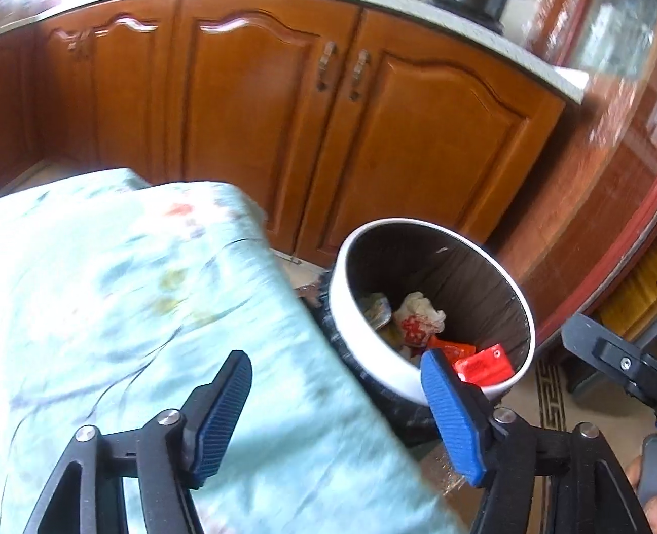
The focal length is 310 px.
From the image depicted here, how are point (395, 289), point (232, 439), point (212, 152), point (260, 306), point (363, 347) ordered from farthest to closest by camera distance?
point (212, 152)
point (395, 289)
point (260, 306)
point (363, 347)
point (232, 439)

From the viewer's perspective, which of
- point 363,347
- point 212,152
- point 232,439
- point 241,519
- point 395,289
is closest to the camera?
point 241,519

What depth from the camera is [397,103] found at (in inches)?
21.68

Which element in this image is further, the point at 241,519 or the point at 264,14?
the point at 264,14

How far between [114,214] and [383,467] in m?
0.313

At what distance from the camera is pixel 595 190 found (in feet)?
1.342

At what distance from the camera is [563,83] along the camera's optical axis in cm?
38.2

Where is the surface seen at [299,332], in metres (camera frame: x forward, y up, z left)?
(0.216, -0.046, 0.020)

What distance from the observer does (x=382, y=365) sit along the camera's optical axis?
186 millimetres

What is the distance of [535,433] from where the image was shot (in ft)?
0.197

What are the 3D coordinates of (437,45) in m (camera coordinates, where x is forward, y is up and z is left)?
(0.450, 0.412, -0.198)

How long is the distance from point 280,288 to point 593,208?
1.898 feet

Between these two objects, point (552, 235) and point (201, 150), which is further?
point (201, 150)

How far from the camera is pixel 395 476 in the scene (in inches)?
6.13

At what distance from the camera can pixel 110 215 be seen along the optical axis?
251 millimetres

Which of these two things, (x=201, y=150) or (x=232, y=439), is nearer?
(x=232, y=439)

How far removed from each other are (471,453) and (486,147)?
63.3 cm

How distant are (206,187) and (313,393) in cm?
24.4

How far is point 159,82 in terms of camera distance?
24.93 inches

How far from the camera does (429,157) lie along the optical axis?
0.605 m

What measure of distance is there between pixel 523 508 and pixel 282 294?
21.6 cm

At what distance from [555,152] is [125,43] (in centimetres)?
115.1

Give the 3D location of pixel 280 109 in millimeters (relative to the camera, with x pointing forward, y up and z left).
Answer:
(622, 346, 107)
